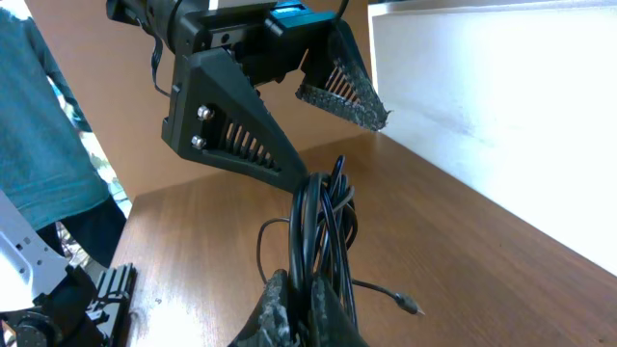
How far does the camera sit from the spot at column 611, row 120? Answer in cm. The spot at column 611, row 120 sits about 41.7 cm away.
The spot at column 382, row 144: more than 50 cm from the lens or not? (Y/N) Y
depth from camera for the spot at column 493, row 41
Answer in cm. About 55.5 cm.
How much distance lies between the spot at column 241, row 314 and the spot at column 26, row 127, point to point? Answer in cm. I get 85.9 cm.
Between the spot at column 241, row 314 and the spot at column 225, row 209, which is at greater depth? That would be the spot at column 225, row 209.
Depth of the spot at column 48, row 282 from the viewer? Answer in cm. Its depth is about 37.1 cm.
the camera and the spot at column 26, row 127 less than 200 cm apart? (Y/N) Y
